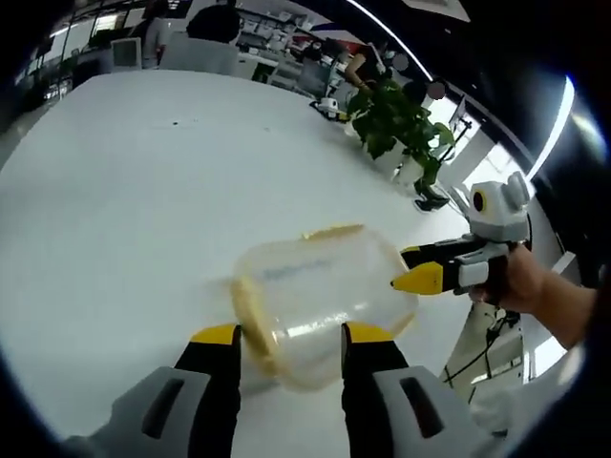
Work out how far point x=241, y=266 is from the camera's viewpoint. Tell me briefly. It's 20.0 centimetres away.
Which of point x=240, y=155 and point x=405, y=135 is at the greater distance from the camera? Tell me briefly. Probably point x=405, y=135.
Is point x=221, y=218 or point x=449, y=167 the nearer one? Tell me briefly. Point x=221, y=218 is the nearer one.
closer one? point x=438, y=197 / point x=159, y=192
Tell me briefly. Should be point x=159, y=192.
